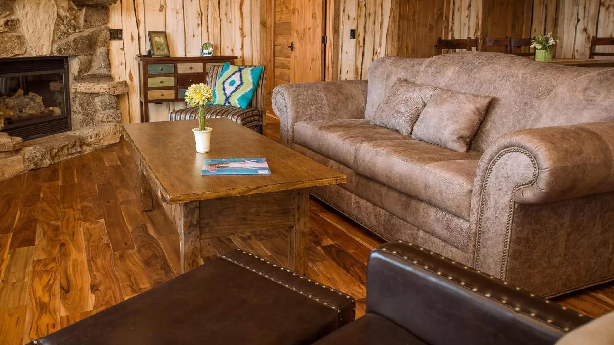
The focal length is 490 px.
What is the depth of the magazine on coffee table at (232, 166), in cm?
200.6
